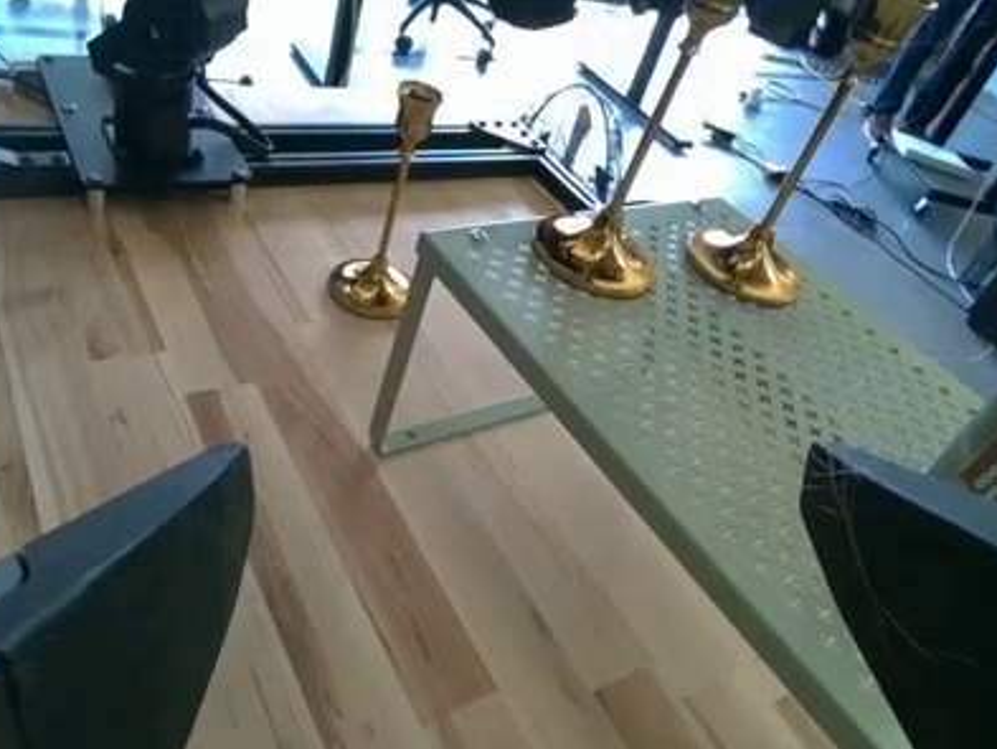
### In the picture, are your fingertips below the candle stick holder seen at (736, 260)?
Yes.

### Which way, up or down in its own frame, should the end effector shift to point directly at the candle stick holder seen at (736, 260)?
Move down.

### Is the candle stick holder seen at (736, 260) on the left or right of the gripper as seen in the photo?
right

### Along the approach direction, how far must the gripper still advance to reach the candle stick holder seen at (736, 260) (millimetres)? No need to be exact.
Close to 341 mm.

